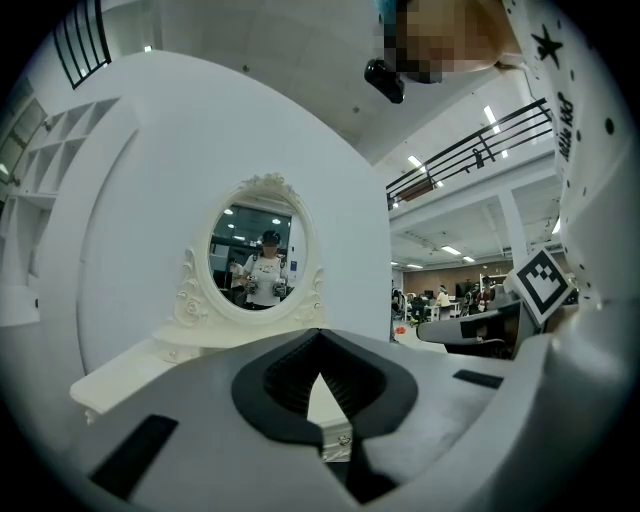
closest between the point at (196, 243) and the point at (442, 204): The point at (196, 243).
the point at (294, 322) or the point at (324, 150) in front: The point at (294, 322).
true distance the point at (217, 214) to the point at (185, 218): 15 cm.
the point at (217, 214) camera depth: 58 cm.
